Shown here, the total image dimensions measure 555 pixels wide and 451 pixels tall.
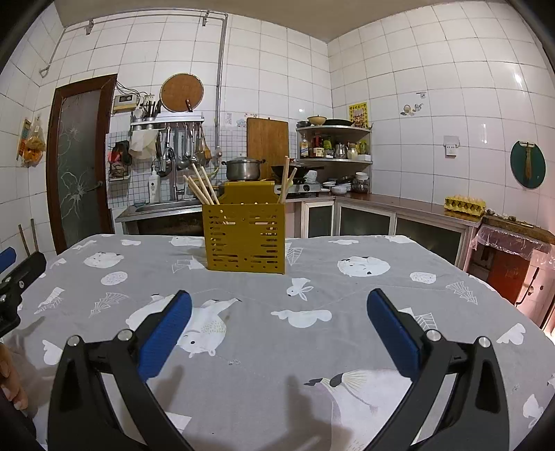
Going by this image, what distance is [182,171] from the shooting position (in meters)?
1.51

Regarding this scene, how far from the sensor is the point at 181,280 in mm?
348

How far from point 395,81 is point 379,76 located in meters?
0.21

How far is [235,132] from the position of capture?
170.8 cm

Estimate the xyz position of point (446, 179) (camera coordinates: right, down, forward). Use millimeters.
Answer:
(1340, -385, 1281)

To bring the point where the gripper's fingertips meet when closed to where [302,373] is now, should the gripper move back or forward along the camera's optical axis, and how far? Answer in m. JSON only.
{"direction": "forward", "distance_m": 0.044}

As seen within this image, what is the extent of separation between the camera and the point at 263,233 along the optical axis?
38.5 cm

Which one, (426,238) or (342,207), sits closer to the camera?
(426,238)

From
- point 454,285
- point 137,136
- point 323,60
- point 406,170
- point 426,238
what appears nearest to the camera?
point 454,285

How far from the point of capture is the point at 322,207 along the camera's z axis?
1618mm

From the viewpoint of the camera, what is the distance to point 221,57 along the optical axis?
143.4 centimetres

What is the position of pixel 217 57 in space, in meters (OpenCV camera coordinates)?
(-0.551, -1.554, 1.426)

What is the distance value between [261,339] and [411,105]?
6.722ft

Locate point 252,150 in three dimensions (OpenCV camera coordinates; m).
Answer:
(-0.227, -0.690, 1.804)

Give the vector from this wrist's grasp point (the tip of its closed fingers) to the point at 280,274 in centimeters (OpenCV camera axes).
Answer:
(0.2, 5.0, 26.4)

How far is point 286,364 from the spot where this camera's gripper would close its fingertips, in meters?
0.12

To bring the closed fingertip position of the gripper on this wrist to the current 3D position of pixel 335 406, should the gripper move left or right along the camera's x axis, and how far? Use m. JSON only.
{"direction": "right", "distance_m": 0.048}

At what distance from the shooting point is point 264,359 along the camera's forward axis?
19.2cm

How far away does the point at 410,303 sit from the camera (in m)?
0.27

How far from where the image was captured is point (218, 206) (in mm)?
372

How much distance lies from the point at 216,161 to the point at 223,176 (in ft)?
0.49

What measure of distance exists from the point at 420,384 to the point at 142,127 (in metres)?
1.78

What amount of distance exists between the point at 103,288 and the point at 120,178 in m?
1.26

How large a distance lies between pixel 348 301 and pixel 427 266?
0.788ft

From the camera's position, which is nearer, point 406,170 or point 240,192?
point 240,192

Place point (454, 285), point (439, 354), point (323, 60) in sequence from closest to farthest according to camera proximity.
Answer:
point (439, 354), point (454, 285), point (323, 60)
